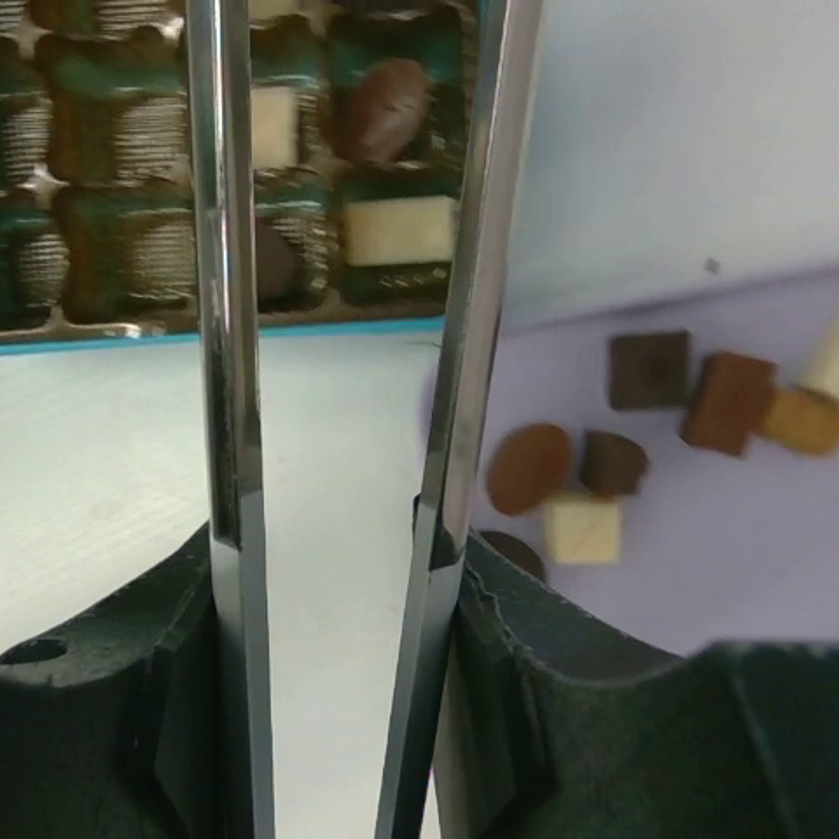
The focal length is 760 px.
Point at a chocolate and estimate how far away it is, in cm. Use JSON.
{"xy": [649, 357], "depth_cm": 26.0}
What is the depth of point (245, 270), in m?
0.08
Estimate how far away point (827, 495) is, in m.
0.28
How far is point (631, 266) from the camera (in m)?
0.27
